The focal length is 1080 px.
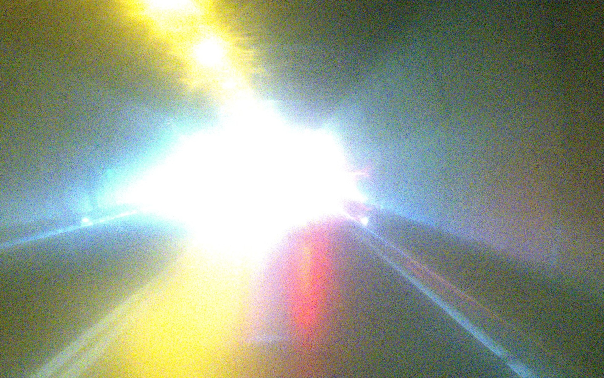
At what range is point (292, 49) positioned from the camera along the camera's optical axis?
3211 cm

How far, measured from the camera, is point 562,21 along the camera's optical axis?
1357cm

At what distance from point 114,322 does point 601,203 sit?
553cm

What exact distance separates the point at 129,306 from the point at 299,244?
45.0 feet

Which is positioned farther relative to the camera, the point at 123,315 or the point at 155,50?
the point at 155,50

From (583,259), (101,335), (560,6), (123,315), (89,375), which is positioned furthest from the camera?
(560,6)

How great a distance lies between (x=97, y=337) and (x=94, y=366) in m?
1.26

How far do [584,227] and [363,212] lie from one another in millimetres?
12876

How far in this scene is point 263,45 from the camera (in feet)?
105

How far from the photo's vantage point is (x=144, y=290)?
526 inches

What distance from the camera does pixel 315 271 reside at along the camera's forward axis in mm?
25472

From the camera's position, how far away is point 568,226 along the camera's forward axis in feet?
44.6

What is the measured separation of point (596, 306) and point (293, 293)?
14.5 m

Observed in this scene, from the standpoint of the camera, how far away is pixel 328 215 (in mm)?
25463

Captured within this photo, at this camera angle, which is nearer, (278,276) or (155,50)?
(278,276)

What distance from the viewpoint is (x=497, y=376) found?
7.85 meters

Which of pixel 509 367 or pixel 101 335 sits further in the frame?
pixel 101 335

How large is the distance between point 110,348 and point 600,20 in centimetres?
655

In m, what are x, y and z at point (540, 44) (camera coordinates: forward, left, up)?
(14.71, -3.29, 1.91)

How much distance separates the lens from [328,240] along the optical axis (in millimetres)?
25511

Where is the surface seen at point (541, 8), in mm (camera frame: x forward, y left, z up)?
(14304, -3205, 2327)

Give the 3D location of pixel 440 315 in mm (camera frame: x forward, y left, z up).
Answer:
(11423, -1489, -1372)

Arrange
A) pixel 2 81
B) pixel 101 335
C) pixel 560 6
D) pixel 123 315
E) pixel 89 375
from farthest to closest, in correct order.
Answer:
pixel 2 81 → pixel 560 6 → pixel 123 315 → pixel 101 335 → pixel 89 375
